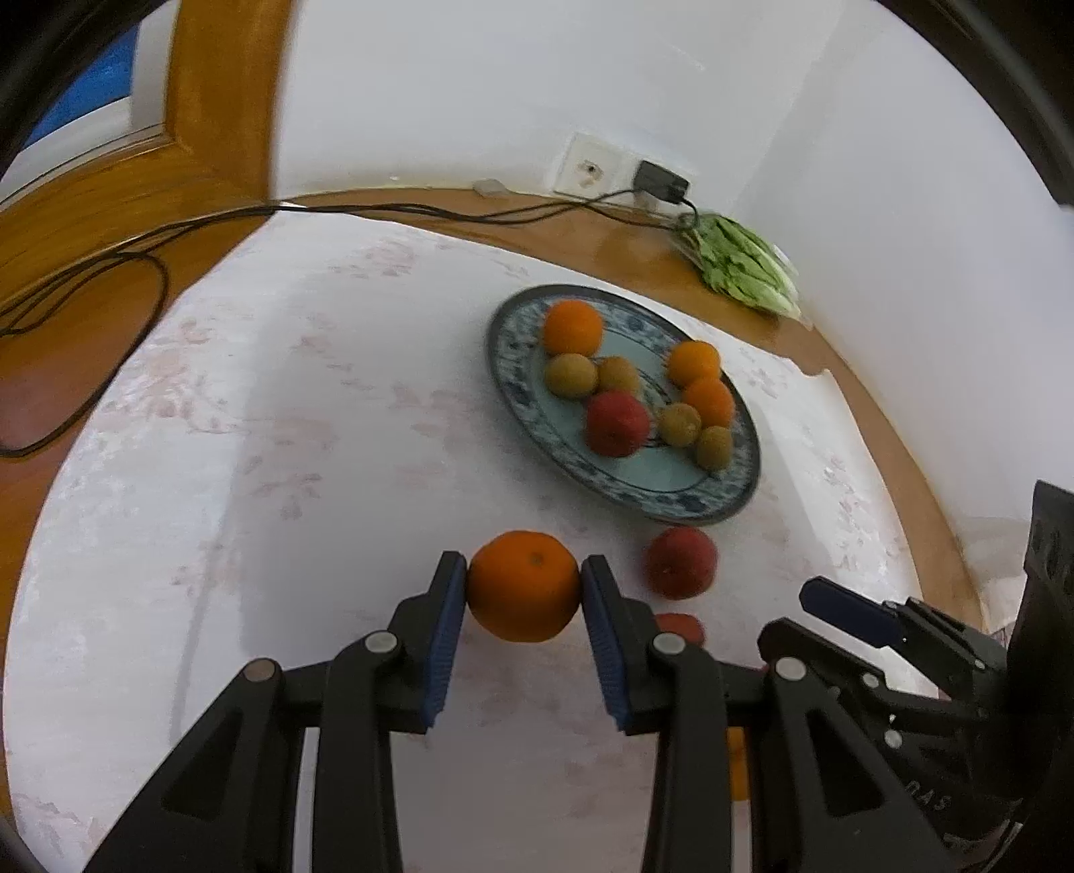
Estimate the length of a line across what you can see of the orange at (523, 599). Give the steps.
Real size ≈ 3.4 cm
Endpoints: (523, 530), (523, 641)
Size in the image = 641 − 530 = 111 px
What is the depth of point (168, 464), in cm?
12.5
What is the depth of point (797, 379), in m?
0.356
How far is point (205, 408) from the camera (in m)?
0.145
